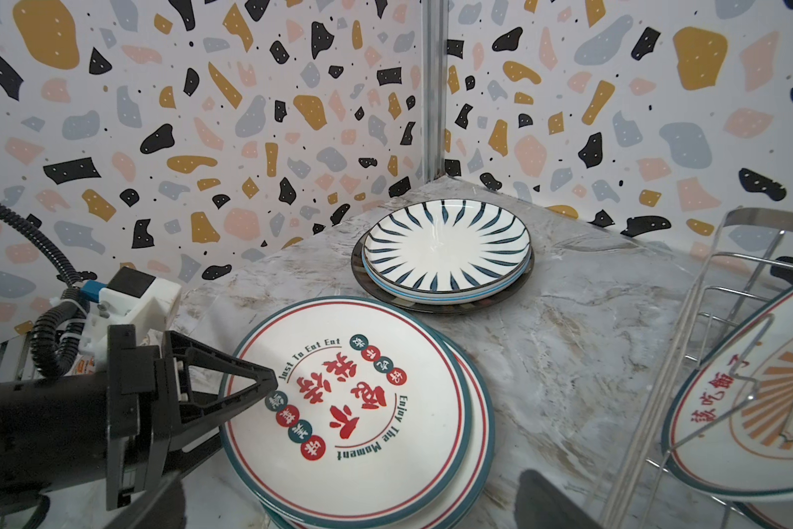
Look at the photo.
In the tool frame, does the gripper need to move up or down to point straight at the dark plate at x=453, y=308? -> Down
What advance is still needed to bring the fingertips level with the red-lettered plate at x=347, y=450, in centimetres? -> ~11.4 centimetres
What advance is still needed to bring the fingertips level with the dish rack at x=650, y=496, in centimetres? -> ~8.2 centimetres
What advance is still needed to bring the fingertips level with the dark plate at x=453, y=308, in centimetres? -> ~24.8 centimetres
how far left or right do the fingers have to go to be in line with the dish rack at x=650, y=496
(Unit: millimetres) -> Right: 205 millimetres
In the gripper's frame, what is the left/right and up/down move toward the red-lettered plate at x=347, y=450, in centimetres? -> Left: 0.1 centimetres and down: 12.1 centimetres
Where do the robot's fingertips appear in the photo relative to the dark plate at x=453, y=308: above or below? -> Below
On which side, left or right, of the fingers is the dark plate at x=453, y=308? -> Right
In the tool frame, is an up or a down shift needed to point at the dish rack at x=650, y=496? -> Down
